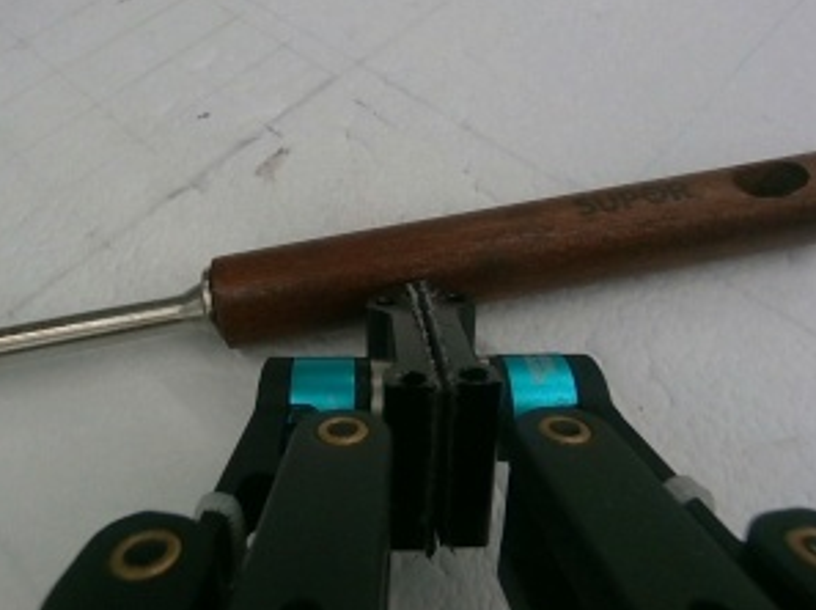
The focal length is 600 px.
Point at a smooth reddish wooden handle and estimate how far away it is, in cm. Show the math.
Location: (798, 199)
Edges: (536, 200), (551, 287)
Apparent span = √((551 - 536)² + (287 - 200)²) = 88 px
Real span ≈ 1.8 cm
Depth = focal length × real span / apparent span = 600 × 1.8 / 88 = 12.3 cm
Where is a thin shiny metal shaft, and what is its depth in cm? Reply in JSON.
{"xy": [185, 306], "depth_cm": 11.5}
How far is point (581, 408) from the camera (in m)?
0.077
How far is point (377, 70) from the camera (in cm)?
14.9
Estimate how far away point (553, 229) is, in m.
0.116
